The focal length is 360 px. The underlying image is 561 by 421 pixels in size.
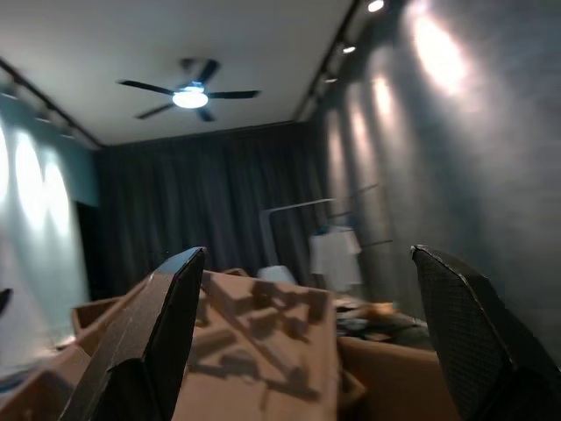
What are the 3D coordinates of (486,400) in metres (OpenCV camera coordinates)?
(0.041, 0.039, 0.071)

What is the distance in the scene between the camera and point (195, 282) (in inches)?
3.87

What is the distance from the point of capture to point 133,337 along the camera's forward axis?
68mm

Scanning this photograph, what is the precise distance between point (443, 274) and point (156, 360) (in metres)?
0.070

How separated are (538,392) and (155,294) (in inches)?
2.99

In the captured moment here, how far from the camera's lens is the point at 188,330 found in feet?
0.297

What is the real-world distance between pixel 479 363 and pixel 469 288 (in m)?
0.015

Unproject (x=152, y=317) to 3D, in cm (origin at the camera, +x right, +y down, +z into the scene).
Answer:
(-2.6, 2.3, 7.3)

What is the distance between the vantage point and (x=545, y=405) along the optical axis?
0.200 ft

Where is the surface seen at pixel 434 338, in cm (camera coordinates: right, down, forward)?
(4.0, 3.4, 9.1)

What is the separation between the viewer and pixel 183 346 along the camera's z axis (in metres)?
0.086

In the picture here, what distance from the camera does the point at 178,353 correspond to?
0.082 meters

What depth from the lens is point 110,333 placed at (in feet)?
0.229

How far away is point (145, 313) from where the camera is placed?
0.242 feet

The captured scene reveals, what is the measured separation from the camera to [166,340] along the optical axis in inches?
2.97
